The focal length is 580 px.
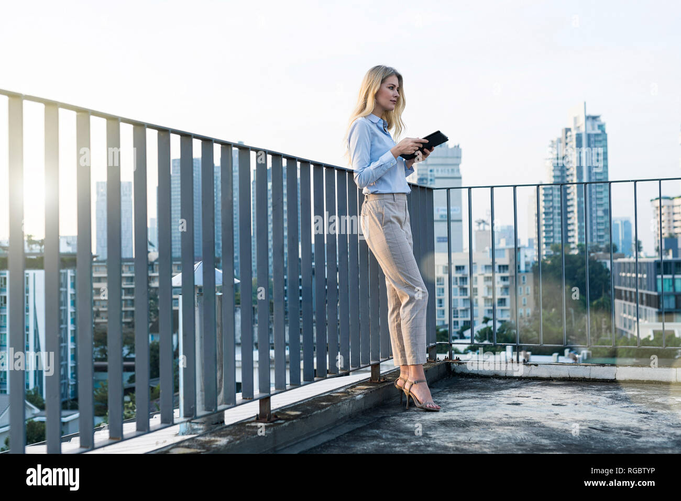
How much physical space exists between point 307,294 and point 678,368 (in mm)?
2615

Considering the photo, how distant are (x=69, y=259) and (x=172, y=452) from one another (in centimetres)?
76

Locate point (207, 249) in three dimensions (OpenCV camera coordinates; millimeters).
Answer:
(-536, -2, 2324)

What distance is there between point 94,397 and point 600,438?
2.04 m

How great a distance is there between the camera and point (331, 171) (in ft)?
10.6

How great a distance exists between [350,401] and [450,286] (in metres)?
1.85

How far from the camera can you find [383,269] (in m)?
3.14

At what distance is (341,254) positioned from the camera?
3.26 m

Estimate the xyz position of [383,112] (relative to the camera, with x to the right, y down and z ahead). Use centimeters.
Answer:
(24, -78, 327)

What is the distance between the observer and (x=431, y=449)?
92.5 inches

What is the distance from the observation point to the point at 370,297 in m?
3.57

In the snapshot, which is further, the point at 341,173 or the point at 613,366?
the point at 613,366

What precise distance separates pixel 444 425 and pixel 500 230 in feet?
260

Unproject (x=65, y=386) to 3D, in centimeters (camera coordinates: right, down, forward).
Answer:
(-85, 42, 180)

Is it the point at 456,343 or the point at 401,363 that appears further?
the point at 456,343

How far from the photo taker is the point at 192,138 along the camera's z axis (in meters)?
2.26

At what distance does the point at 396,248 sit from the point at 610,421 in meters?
1.34

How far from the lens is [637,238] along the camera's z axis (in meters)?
4.27

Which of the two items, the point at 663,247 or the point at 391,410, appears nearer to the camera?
the point at 391,410

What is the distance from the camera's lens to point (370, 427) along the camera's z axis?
2775mm
